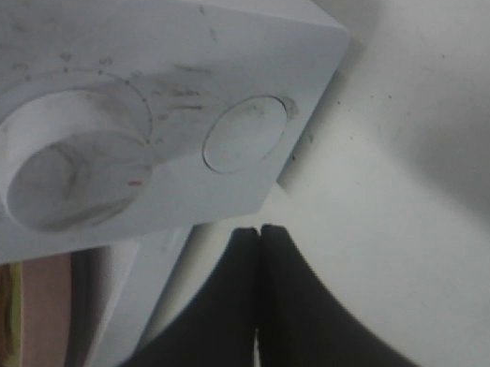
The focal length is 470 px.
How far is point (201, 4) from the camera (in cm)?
12.4
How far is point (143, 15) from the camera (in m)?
0.12
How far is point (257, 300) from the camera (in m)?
0.10
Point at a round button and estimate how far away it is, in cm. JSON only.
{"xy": [243, 137], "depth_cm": 16.7}
